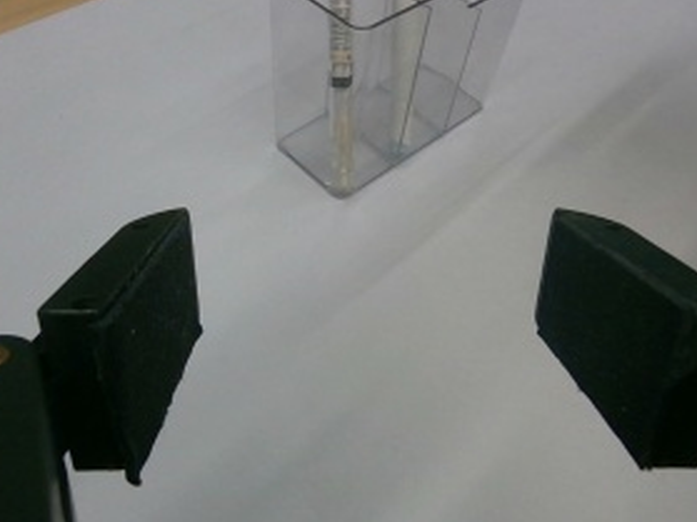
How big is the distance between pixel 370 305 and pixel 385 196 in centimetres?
7.1

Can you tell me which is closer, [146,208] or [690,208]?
[146,208]

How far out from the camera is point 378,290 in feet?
0.867

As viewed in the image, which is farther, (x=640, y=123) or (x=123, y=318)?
(x=640, y=123)

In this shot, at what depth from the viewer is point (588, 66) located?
38.3cm

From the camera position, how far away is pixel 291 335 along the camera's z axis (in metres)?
0.246

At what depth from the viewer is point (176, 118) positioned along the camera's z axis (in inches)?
12.78

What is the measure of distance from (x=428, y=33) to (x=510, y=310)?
13.4cm

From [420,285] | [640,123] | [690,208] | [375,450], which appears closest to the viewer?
[375,450]

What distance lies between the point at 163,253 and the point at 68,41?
1.146 feet

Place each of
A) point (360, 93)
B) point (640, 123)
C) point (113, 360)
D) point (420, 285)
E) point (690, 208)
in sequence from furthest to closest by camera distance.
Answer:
1. point (640, 123)
2. point (690, 208)
3. point (420, 285)
4. point (360, 93)
5. point (113, 360)

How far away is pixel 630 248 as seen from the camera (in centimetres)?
9.0

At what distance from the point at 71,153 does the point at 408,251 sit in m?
0.198

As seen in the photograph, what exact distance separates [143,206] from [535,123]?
0.791ft

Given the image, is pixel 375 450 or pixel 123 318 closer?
pixel 123 318

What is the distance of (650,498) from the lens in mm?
217

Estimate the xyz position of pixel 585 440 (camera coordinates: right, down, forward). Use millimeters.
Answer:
(99, 76, 229)

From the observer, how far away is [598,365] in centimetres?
9.3

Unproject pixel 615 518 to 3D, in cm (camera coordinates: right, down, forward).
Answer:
(10.4, 10.0, 21.2)

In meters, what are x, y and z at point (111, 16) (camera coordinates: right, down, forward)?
(-0.170, -0.175, 0.381)

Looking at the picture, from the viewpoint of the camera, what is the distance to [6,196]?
11.09 inches

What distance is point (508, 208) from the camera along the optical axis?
0.301 m

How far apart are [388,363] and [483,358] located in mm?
44
